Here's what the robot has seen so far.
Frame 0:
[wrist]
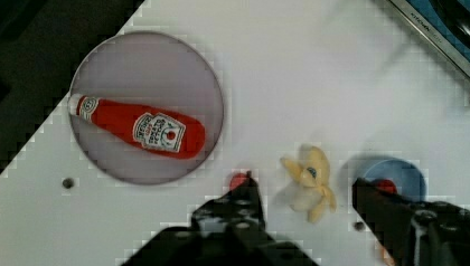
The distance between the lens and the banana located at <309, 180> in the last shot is 56.8 cm.
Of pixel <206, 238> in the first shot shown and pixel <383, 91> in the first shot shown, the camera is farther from pixel <383, 91> in the first shot shown.
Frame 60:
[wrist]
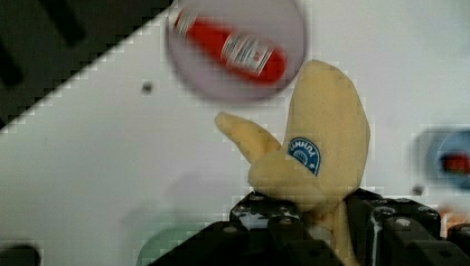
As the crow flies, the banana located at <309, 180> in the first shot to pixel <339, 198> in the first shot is 6.3 cm.
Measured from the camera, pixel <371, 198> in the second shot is 13.9 cm away.
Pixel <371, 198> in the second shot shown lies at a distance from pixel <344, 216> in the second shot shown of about 2.0 cm.
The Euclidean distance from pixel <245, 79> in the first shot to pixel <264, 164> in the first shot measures 14.8 cm.
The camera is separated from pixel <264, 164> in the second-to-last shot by 57.7 cm.
